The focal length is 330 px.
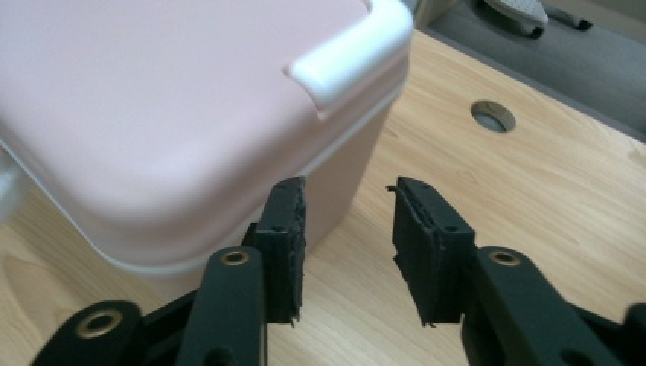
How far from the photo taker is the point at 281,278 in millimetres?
74

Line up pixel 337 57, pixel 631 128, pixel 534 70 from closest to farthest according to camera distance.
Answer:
pixel 337 57 → pixel 631 128 → pixel 534 70

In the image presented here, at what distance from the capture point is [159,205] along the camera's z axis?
0.258 ft

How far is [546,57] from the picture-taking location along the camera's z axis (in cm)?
152.4

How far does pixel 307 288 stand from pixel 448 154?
186 mm

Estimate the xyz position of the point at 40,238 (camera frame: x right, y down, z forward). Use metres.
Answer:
(-0.193, 0.038, 0.224)

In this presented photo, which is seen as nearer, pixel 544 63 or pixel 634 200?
pixel 634 200

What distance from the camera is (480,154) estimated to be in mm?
319

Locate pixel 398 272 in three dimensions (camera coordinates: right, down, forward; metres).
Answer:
(0.055, 0.065, 0.240)

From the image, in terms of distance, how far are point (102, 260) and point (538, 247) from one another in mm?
325

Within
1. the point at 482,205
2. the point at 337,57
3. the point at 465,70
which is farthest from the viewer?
the point at 465,70

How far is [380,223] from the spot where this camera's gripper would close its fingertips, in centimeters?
15.5

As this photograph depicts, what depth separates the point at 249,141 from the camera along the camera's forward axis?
0.10 metres

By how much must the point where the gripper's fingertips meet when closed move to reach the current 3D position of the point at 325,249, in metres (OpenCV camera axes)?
(-0.007, 0.042, 0.131)

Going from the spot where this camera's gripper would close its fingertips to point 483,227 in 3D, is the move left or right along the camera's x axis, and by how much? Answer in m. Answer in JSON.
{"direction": "right", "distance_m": 0.123}

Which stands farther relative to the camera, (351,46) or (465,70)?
(465,70)

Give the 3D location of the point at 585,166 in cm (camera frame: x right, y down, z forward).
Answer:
(26.1, -1.5, 32.5)

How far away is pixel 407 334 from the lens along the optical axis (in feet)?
0.71

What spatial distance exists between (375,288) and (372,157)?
0.12 metres

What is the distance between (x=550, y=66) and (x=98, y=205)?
1855 mm

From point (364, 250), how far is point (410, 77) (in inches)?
8.85

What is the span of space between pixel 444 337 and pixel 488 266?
0.18m

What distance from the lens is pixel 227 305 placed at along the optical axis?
56 mm

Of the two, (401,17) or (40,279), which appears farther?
(40,279)

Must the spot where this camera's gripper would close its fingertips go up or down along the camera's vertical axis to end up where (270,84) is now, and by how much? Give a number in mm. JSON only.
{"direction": "up", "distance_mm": 43}

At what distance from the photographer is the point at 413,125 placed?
330 mm

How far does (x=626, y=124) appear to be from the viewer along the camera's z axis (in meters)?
1.31
